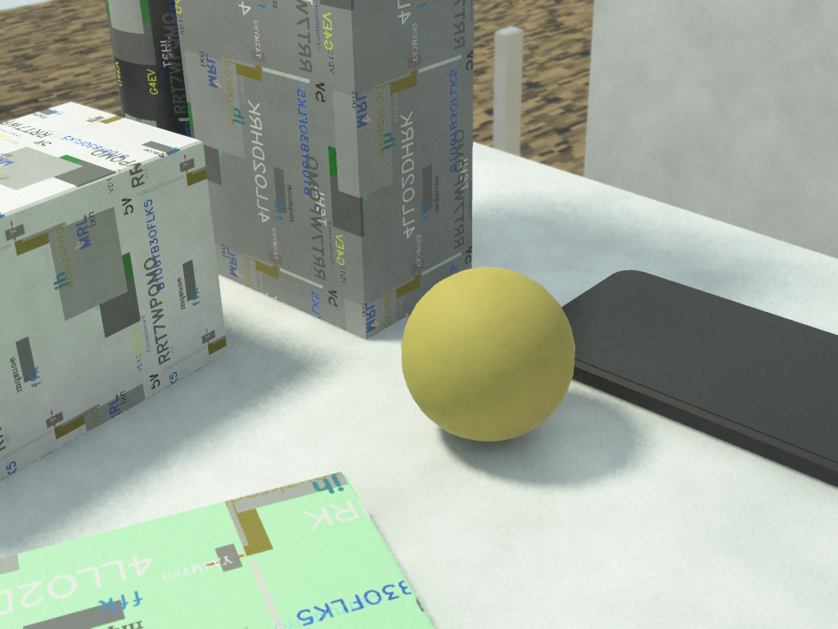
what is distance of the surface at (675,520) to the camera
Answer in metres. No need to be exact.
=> 0.32 m
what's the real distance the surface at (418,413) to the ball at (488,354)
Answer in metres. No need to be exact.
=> 0.06 m
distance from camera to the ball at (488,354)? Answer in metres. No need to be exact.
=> 0.32 m
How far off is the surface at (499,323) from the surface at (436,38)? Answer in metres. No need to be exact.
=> 0.12 m
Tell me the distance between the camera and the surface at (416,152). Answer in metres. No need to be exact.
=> 0.40 m
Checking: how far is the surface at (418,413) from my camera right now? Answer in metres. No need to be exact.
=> 0.37 m
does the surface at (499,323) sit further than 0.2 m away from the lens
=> yes
